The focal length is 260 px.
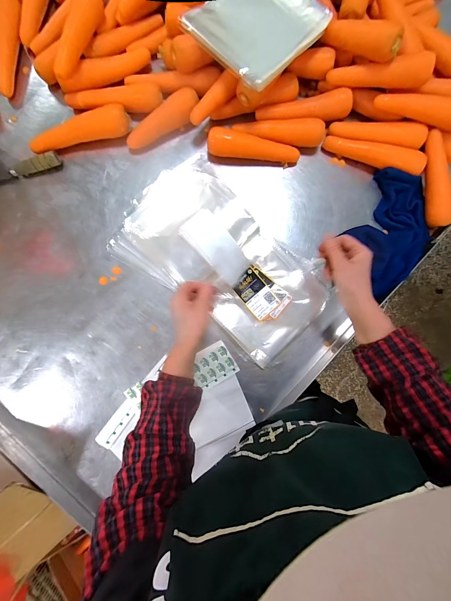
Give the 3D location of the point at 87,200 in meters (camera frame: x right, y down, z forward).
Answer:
(-0.288, -0.209, 0.541)

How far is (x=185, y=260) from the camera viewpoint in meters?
0.501

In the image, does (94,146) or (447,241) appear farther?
(447,241)

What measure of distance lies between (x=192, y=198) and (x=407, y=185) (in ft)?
1.439

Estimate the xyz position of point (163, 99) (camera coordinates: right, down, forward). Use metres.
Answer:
(-0.127, -0.414, 0.533)

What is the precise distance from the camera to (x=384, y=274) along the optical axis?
1.661ft

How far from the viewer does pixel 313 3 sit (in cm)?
47.8

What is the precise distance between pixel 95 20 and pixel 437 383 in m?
0.866

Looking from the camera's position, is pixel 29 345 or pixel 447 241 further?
pixel 447 241

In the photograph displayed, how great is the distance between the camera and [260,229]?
1.700 ft

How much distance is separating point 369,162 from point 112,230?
55.6 cm

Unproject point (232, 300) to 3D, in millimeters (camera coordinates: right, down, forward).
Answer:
(14, 0, 520)

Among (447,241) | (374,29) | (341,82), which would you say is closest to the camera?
(374,29)

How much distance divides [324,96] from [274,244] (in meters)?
0.321

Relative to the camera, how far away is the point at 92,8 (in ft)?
1.637

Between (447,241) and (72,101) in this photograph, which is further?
(447,241)

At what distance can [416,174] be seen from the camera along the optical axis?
0.539 meters

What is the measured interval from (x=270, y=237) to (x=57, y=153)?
1.529 feet

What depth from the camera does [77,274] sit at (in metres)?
0.533

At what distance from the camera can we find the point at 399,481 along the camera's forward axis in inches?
9.07

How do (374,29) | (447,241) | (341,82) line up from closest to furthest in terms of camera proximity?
(374,29), (341,82), (447,241)

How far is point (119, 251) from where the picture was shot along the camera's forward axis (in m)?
0.539

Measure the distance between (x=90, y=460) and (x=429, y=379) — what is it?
1.950 ft
